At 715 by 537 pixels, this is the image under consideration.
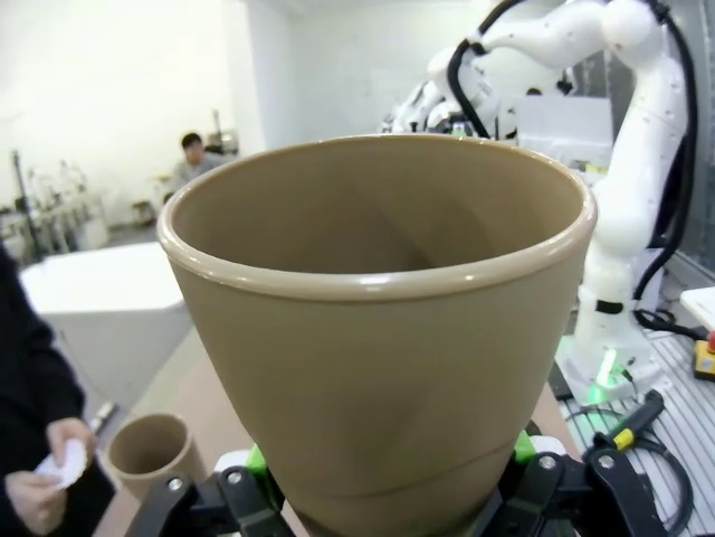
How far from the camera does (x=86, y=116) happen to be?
4.038 meters

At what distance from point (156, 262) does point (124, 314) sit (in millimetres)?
318

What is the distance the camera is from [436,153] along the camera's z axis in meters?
0.113

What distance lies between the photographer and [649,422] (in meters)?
0.552

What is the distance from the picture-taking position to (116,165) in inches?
169.38

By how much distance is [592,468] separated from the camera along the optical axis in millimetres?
82

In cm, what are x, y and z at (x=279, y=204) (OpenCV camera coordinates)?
(-2.1, -1.9, 11.0)

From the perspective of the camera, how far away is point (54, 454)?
0.396 meters

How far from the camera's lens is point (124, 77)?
3895 mm

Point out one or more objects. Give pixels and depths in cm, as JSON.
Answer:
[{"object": "cup", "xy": [380, 326], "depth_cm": 5.1}]

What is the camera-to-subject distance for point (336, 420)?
6.3 centimetres

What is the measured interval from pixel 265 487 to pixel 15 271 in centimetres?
72.6

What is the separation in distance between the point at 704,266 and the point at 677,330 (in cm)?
265.3

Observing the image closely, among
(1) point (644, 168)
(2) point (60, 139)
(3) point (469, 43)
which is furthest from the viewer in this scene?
(2) point (60, 139)

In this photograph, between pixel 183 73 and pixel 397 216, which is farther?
pixel 183 73

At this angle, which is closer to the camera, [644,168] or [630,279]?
[644,168]

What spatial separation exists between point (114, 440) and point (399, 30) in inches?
192.47

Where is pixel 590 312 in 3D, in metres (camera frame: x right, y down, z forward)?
(0.441, 0.072, 0.681)
